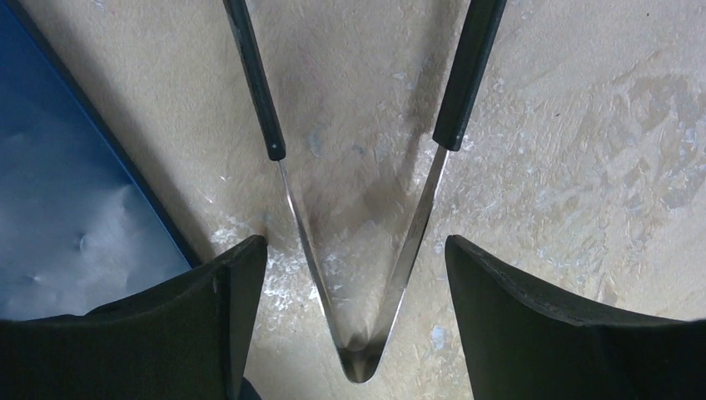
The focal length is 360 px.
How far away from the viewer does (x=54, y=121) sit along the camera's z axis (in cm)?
12.6

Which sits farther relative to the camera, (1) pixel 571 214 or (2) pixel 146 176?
(1) pixel 571 214

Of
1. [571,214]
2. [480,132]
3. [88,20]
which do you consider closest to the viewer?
[88,20]

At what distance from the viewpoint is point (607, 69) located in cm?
15.3

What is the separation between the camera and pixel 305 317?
0.169 metres

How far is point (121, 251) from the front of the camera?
0.144m

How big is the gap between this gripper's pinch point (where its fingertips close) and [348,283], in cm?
2.7

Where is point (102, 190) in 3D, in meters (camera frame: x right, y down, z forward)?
(-0.098, -0.006, 0.136)

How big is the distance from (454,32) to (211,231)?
12.5 cm

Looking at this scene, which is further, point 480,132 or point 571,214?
point 571,214

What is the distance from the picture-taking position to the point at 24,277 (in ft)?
0.464

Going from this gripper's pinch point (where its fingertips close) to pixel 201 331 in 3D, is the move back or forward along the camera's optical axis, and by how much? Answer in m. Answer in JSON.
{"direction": "back", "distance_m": 0.061}

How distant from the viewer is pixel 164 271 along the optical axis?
5.89 inches

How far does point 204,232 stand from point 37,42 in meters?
0.082

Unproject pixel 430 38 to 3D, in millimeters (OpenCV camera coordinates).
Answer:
(27, -64, 138)

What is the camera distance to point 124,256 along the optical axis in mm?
145

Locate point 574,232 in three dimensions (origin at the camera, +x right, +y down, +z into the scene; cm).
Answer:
(10.7, 1.3, 17.8)

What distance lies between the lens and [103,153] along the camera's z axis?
0.132 m

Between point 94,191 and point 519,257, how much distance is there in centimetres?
18.7

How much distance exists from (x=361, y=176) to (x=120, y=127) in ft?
0.303

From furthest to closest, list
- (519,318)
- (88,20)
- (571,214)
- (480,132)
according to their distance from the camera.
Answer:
(571,214) → (480,132) → (88,20) → (519,318)

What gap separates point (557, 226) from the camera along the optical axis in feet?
0.575

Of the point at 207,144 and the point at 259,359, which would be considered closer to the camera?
the point at 207,144

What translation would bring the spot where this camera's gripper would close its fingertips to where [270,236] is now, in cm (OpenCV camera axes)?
(-3.6, -0.2, 0.4)

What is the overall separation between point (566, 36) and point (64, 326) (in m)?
0.180

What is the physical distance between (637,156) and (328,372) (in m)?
0.183

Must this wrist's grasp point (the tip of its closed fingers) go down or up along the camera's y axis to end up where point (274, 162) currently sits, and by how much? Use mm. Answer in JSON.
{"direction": "up", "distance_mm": 32}
